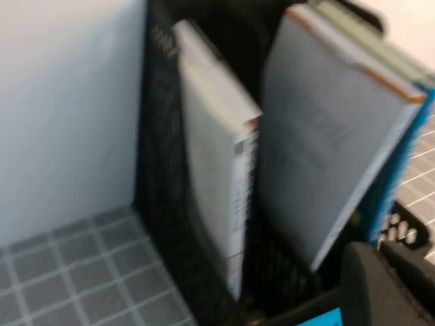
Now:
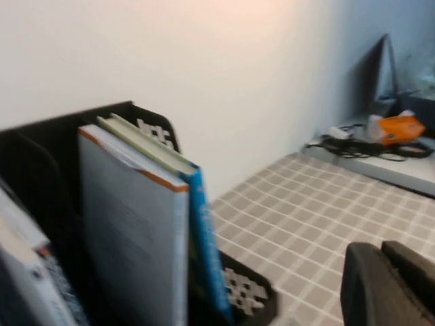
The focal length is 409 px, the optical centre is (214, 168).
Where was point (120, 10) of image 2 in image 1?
out of view
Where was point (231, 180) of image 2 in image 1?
hidden
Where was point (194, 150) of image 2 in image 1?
hidden
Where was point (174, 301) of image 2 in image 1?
[339, 218]
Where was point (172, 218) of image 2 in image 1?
[385, 131]
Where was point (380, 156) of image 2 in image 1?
out of view
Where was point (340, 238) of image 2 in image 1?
out of view
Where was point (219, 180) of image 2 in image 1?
hidden
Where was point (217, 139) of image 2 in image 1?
hidden
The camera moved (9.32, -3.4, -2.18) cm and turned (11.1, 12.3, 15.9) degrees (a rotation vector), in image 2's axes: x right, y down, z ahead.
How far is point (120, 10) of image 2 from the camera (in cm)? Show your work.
Match in image 1: out of view, so can't triangulate
Depth by eye: about 54.0 cm
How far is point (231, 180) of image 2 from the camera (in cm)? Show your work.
Match in image 1: hidden, so can't triangulate
Depth by eye: about 87.8 cm
